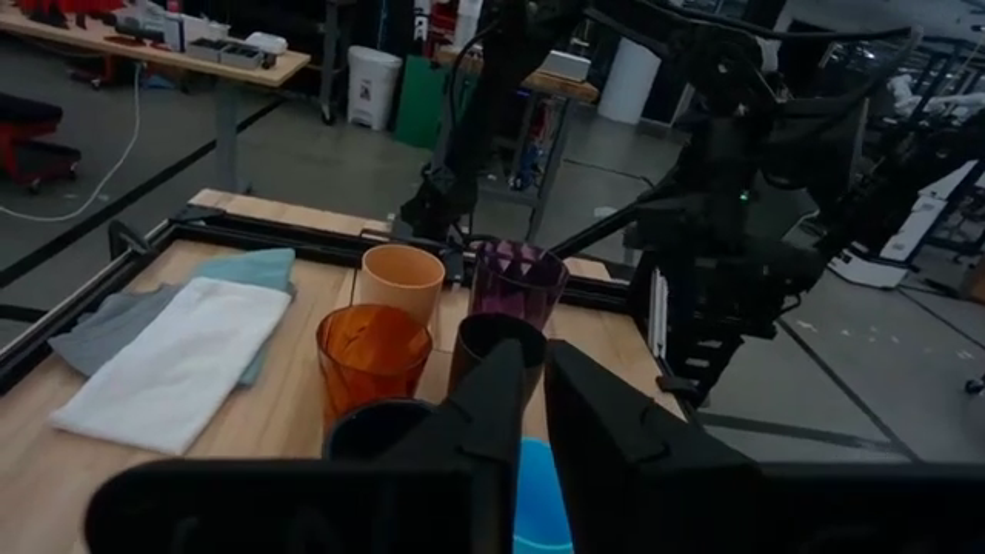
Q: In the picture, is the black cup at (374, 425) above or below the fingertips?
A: below
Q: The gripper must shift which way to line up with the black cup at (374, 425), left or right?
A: left
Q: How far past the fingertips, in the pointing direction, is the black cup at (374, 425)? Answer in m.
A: 0.210
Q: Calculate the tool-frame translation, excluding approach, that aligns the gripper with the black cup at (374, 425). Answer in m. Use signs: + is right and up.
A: (-0.100, -0.169)
